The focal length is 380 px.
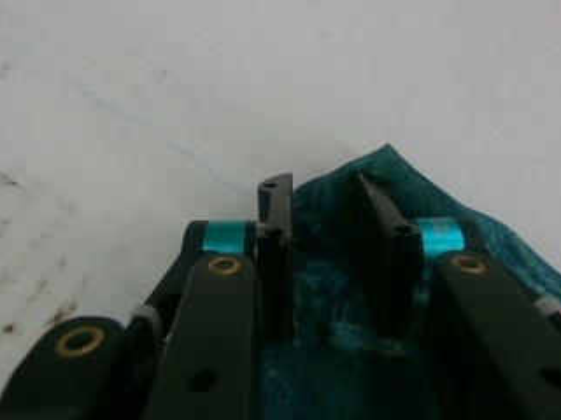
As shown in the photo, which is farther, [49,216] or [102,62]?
[102,62]

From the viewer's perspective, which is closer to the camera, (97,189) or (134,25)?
(97,189)

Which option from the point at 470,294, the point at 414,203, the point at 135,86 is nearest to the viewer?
the point at 470,294

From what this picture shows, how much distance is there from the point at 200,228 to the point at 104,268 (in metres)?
0.04

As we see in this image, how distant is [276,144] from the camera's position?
12.5cm

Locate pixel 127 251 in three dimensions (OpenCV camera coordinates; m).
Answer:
(-0.044, 0.012, 0.110)

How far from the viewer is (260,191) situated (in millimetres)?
93

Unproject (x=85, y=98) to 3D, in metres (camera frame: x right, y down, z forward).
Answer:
(-0.066, -0.038, 0.130)

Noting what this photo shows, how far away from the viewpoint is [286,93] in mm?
133

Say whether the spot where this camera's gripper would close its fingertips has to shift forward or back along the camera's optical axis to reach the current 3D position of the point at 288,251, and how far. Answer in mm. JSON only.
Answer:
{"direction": "back", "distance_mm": 35}

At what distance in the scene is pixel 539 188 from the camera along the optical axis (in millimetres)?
122

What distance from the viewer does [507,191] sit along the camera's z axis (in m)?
0.12

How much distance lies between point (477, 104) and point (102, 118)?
0.13 m

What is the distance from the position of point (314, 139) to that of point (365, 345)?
6.8 centimetres

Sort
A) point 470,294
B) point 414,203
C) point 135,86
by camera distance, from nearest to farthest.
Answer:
1. point 470,294
2. point 414,203
3. point 135,86

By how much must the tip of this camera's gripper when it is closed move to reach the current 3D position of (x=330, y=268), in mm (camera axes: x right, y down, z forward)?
(2, 8, -19)

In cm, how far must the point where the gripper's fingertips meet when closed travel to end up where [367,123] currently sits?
4.4

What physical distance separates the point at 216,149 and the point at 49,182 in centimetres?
5.2

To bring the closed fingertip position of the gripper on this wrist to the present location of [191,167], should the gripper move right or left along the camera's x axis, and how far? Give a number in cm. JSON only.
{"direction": "left", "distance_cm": 3.8}

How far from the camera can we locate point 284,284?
79 millimetres

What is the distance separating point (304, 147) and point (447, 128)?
0.05 metres

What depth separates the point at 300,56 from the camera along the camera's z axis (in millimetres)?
139

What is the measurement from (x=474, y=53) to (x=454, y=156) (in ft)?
0.16

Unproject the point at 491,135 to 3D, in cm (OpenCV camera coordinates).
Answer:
(7.2, -2.6, 12.9)

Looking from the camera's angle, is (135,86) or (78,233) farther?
(135,86)

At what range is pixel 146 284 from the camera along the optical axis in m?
0.11

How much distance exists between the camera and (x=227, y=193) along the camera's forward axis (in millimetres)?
118
